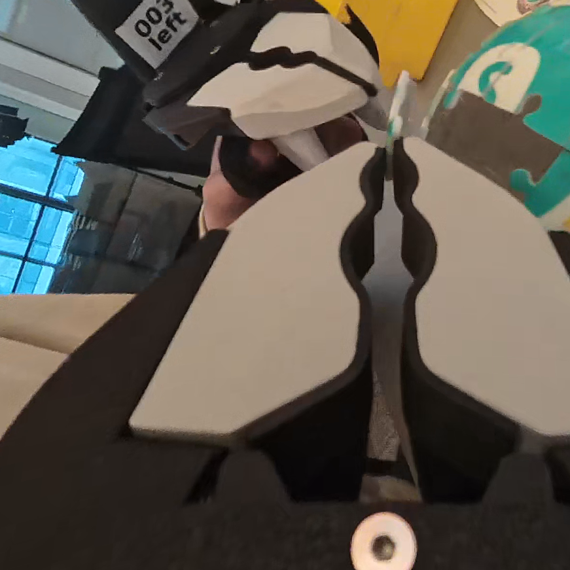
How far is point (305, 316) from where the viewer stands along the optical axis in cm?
8.1

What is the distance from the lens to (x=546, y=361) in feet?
0.227

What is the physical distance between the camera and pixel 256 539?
0.057m

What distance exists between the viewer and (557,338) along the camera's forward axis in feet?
0.234

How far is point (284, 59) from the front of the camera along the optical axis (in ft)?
0.693

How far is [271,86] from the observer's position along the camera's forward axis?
0.613ft

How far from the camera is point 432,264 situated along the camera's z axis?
0.088 meters

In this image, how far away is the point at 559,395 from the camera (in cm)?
6.5

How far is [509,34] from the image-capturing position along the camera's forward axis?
0.414 feet
